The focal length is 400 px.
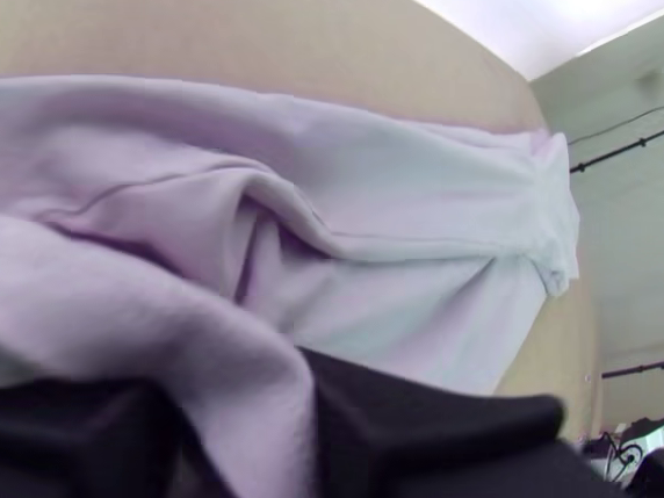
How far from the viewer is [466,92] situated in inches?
14.33

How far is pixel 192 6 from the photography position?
14.9 cm

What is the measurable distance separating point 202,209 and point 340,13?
0.649ft

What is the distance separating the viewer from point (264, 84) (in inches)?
6.56

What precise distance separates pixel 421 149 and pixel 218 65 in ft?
0.385

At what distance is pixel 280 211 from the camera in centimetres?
13.8

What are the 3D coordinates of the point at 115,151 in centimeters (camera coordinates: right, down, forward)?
(-6.2, -2.9, 10.3)

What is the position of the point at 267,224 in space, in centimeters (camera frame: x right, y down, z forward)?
(-2.2, -0.8, 13.7)

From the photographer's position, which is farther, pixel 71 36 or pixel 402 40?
pixel 402 40

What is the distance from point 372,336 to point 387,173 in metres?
0.078

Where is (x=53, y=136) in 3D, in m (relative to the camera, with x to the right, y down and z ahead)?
(-0.078, -0.033, 0.091)

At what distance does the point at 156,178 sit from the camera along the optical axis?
4.18 inches

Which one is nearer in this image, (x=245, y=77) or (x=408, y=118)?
(x=245, y=77)

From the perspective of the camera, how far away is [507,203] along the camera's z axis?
28.2 cm

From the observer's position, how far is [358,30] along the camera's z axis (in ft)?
0.800

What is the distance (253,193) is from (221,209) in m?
0.016

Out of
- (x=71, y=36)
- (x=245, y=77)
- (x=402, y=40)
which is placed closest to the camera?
(x=71, y=36)

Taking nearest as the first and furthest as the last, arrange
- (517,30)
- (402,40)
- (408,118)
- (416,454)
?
1. (416,454)
2. (408,118)
3. (402,40)
4. (517,30)

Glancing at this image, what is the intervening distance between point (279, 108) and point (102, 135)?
0.070 meters

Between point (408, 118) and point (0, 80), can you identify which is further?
point (408, 118)

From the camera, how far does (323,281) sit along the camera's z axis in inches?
5.99

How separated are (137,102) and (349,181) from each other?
9.6 centimetres

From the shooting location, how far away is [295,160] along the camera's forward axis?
0.506ft
